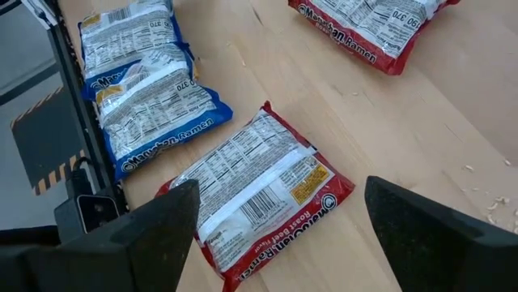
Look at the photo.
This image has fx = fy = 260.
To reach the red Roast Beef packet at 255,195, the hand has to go left.
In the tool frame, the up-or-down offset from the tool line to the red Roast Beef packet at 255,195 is 5.1cm down.
